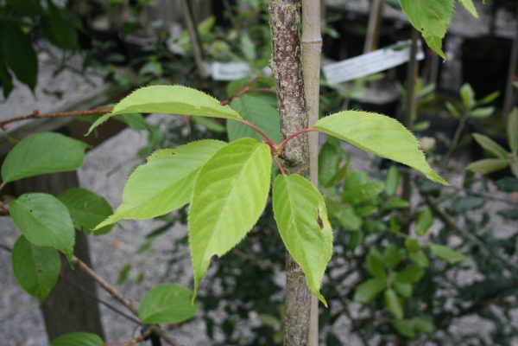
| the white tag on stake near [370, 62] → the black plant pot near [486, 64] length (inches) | 94.3 |
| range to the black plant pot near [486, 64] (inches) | 126.7 |
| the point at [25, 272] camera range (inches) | 26.8 |
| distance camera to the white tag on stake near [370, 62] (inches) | 38.4 |
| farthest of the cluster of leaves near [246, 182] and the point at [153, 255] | point at [153, 255] |
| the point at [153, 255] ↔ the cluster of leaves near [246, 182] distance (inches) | 69.1 |
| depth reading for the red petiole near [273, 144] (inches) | 18.8 |
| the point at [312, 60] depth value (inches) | 19.8 |
